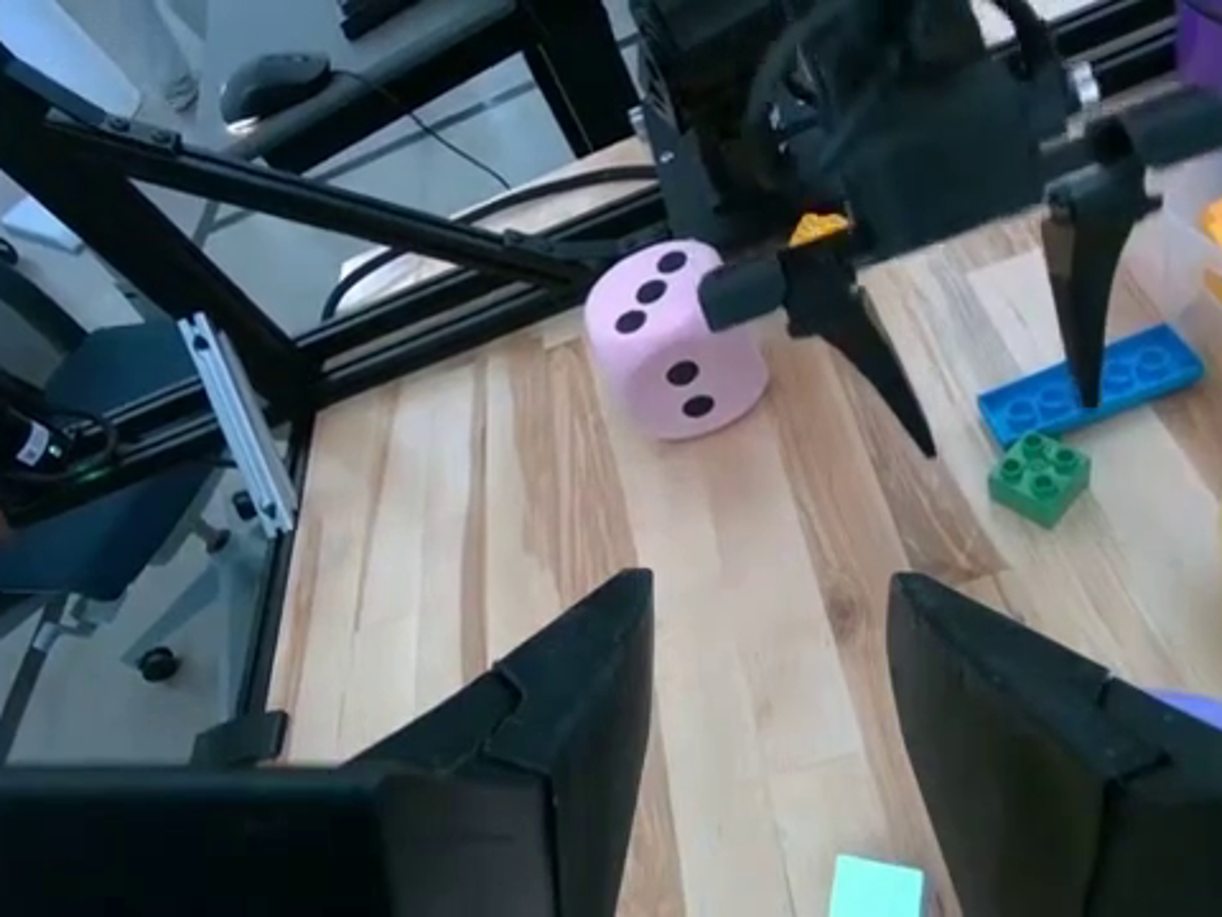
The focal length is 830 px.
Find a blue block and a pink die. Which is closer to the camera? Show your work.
Blue block: pixel (1149, 360), depth ≈ 39.1 cm
Pink die: pixel (686, 373), depth ≈ 43.1 cm
Depths: 39.1 < 43.1
Closer to the camera: blue block
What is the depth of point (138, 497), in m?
1.208
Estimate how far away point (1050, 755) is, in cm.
6.6
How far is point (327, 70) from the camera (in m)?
0.785
